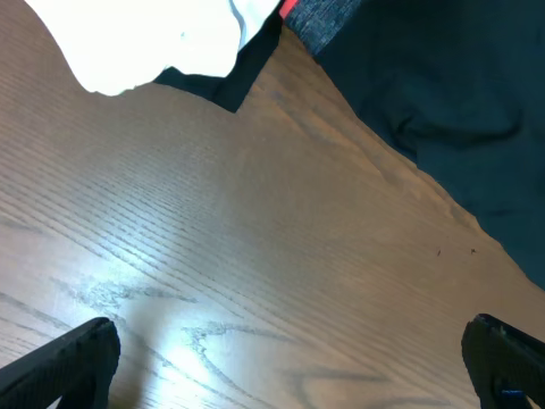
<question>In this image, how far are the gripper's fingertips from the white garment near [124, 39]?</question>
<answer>241 millimeters.</answer>
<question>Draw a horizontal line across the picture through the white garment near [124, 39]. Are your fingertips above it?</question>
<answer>No.</answer>
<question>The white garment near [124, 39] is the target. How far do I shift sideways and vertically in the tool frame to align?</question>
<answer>115 millimeters left, 64 millimeters up.</answer>
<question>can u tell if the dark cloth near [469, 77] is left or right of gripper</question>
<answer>Right.</answer>
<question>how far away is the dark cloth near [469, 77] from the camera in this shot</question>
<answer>340 millimeters.</answer>
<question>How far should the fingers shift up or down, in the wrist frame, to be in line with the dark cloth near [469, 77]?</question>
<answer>28 millimeters up.</answer>
